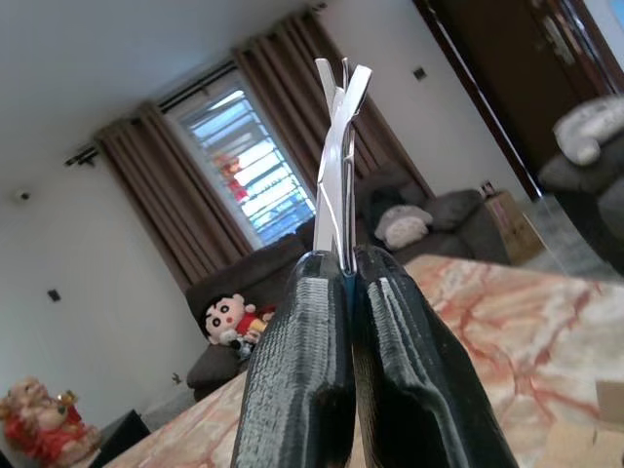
From this vantage point, how far off is the spot at pixel x=479, y=329? I need it in centimetres. Leave out the unit.
Answer: 49.1
Does the spot at pixel x=486, y=335 appear closer to the camera than the spot at pixel x=464, y=313 in this picture? Return a boolean.
Answer: True
The spot at pixel x=173, y=447 — depth? I need it in centimetres. Leave out the unit.
Answer: 72.2
Need to know the nearer one: the spot at pixel x=254, y=398 or the spot at pixel x=365, y=274.
Answer: spot at pixel x=254, y=398
Checking: how far is the spot at pixel x=220, y=422 from my camera right now? I need it in centimetres. Leave out the unit.
Answer: 69.4
